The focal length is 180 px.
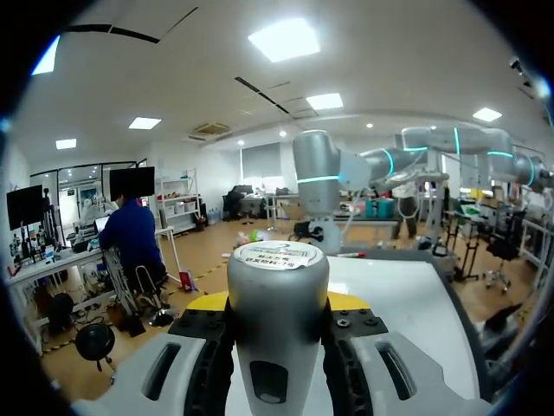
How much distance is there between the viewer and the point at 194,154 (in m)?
4.716

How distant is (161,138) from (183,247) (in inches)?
112.70

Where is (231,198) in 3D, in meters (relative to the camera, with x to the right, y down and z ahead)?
(-1.569, -0.493, 5.596)

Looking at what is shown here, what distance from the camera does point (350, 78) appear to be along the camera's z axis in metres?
2.003

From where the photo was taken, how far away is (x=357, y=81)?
6.705 ft

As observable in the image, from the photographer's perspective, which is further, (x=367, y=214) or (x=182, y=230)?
(x=182, y=230)

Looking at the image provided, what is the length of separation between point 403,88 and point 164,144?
5.528 metres

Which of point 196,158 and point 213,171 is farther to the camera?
point 213,171

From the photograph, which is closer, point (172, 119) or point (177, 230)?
point (172, 119)

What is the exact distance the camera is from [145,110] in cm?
210.4

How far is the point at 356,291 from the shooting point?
0.505 metres

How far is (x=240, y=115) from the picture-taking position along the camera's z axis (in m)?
3.364

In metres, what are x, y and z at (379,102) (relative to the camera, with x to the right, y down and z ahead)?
(1.888, -2.157, 2.676)

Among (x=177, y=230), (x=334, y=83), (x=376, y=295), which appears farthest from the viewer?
(x=177, y=230)

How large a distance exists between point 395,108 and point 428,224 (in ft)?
8.467

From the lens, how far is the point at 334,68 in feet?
5.841

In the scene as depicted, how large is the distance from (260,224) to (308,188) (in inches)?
186.54

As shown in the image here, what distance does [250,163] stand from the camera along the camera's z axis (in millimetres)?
5652

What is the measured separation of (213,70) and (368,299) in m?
2.638

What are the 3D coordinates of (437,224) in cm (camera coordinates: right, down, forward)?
(196.1, 12.9, 168.3)

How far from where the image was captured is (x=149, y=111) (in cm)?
218.5

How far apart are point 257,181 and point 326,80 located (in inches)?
155.95

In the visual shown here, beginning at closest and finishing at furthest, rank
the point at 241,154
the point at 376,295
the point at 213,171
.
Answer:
the point at 376,295 < the point at 213,171 < the point at 241,154
